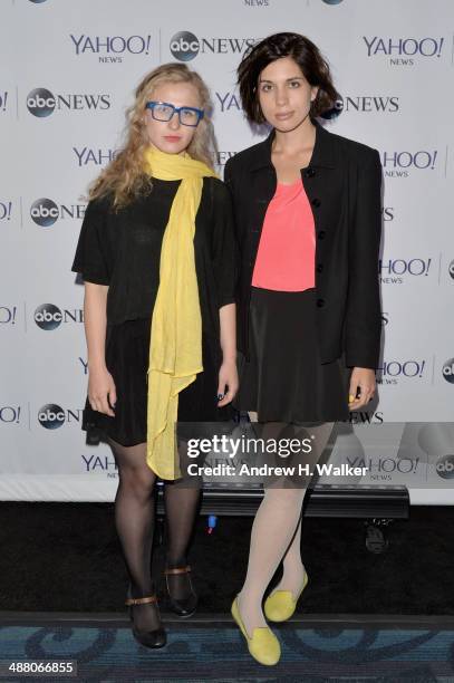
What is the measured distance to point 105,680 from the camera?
2.13m

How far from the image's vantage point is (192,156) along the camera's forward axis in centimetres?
225

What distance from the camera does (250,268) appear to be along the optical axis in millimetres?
2092

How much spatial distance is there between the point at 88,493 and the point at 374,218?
228 cm

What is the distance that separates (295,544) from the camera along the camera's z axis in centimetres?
253

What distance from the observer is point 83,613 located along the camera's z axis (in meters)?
2.49

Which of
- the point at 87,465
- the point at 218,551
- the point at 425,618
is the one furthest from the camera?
the point at 87,465

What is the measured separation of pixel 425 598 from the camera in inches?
104

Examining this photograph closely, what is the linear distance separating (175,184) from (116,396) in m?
0.72

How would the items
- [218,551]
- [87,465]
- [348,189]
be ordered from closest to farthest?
[348,189] → [218,551] → [87,465]

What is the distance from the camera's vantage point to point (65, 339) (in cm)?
341

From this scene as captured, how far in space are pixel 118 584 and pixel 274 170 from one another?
70.4 inches

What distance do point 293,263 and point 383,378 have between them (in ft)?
5.17

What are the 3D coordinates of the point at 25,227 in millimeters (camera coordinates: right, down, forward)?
(-1010, -572, 3264)

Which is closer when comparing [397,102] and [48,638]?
[48,638]

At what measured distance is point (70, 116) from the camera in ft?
10.3

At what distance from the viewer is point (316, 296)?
204 cm

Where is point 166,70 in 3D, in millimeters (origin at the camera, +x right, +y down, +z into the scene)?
(-190, -852, 2055)

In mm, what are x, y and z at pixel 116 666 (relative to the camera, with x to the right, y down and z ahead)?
(-370, 1090, 2188)

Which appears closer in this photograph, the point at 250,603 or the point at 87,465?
the point at 250,603

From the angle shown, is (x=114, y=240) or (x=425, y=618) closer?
(x=114, y=240)

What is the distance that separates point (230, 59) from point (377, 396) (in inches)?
72.2

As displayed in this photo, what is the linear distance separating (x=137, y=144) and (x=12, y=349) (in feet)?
5.49
